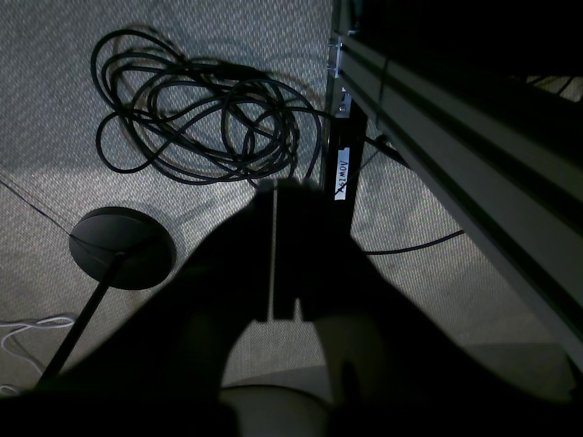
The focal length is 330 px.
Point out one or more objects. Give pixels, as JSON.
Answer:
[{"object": "frame rail", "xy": [501, 181]}, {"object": "coiled black cable", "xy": [198, 110]}]

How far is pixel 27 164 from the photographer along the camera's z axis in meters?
0.631

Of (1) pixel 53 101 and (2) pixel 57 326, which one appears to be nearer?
(1) pixel 53 101

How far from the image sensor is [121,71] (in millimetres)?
556

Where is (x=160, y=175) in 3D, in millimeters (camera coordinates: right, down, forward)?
(-258, -85, 646)

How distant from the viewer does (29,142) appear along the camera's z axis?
0.609 m

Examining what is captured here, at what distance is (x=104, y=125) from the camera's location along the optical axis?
59.8 centimetres

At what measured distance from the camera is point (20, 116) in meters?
0.586

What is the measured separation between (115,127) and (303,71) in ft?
1.156

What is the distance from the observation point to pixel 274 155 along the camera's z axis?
2.076 feet

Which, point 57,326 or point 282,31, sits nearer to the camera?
point 282,31

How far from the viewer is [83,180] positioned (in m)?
0.650

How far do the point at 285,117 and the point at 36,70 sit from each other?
42.7cm

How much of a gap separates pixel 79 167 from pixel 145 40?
278 millimetres

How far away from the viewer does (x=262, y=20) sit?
1.718 feet

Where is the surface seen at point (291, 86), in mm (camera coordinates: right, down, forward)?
(0, -228, 573)

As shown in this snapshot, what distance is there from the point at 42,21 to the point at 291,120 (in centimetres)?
42.6

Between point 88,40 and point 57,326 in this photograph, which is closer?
point 88,40
